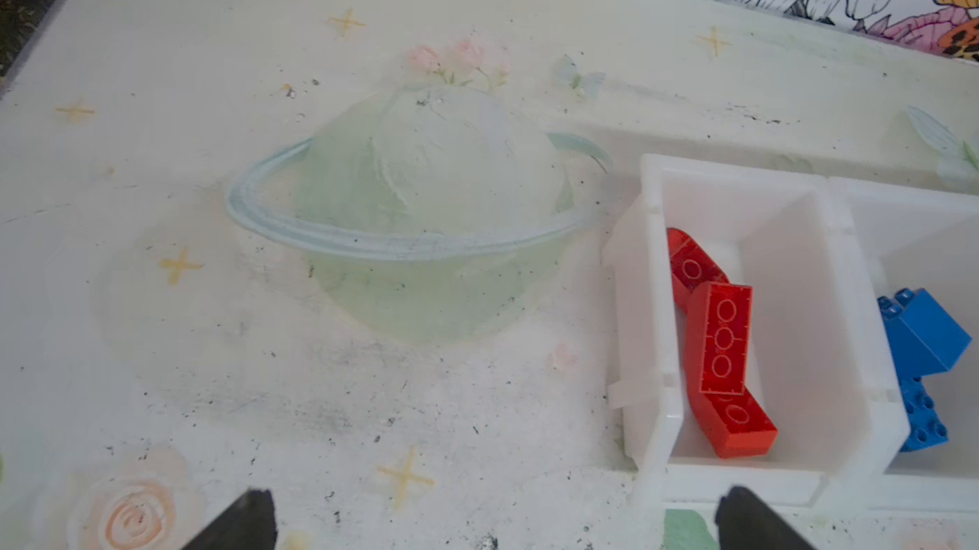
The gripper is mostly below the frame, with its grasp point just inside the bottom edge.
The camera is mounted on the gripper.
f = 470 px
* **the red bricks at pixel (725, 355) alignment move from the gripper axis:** 0.140 meters right; 0.099 meters down
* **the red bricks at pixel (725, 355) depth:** 0.296 meters
